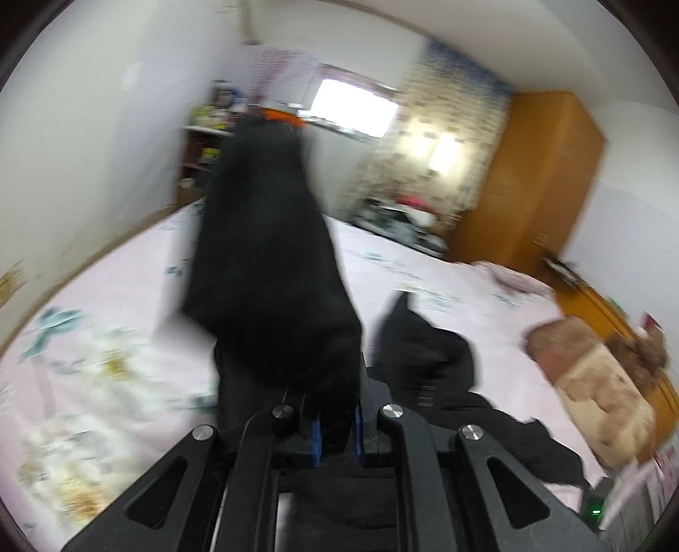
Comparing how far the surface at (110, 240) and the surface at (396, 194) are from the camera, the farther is the surface at (396, 194).
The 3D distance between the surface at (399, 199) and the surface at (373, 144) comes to 0.45 metres.
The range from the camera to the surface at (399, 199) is 1.71 metres.
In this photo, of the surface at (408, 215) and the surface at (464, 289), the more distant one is the surface at (408, 215).
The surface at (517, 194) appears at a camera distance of 1.27 metres.
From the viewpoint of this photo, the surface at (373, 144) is 1.63 metres away.
